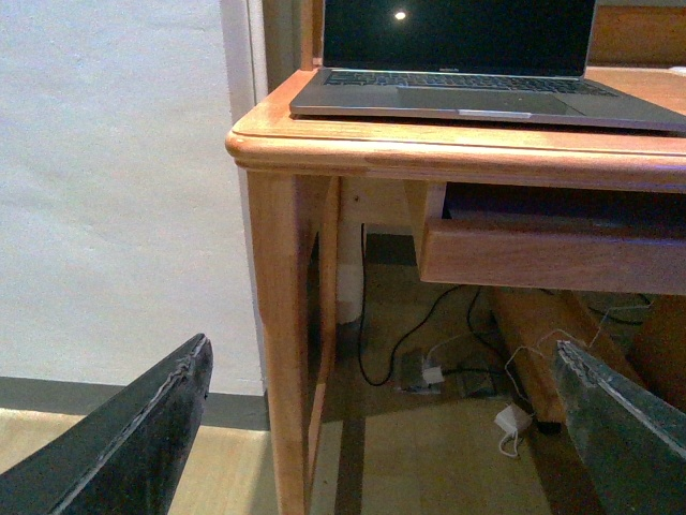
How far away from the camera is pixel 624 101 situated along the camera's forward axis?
1.227ft

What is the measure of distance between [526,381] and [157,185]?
926 millimetres

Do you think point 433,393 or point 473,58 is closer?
point 473,58

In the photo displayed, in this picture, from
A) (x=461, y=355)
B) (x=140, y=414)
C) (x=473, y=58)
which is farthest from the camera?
(x=461, y=355)

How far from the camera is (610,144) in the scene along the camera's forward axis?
297 millimetres

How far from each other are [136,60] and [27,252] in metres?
0.406

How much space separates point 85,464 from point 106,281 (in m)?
0.788

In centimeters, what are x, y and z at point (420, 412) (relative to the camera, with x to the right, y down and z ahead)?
(18.7, 35.5, 101.8)

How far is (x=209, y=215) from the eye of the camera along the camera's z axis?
66.8cm

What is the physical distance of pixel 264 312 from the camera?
0.388 m

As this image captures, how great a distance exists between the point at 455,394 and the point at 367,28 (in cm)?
86.9

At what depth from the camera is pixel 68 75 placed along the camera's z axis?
571mm

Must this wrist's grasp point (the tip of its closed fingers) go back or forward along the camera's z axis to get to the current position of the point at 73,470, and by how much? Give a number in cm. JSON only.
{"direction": "back", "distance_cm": 4.1}

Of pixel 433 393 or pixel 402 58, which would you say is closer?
pixel 402 58

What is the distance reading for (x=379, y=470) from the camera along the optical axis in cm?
89.0

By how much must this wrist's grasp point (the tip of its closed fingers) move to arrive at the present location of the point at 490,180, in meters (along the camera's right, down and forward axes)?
(0.092, -0.078, 0.188)

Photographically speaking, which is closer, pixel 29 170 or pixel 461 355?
pixel 29 170

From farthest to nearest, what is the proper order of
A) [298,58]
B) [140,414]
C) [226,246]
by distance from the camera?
[226,246], [298,58], [140,414]

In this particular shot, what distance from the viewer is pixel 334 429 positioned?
96.7 cm

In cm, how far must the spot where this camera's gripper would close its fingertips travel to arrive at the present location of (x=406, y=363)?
108.8

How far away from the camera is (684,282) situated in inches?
12.58

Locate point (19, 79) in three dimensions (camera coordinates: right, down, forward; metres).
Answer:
(-0.439, -0.250, 0.578)

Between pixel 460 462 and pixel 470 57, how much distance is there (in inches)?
31.08

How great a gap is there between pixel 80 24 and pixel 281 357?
0.495 m

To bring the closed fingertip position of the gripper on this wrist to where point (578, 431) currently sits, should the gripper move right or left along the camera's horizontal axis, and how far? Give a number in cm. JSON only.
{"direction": "right", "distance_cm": 4.2}

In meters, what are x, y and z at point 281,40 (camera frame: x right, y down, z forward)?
(-0.097, -0.356, 0.678)

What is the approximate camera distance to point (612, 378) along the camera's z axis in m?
0.084
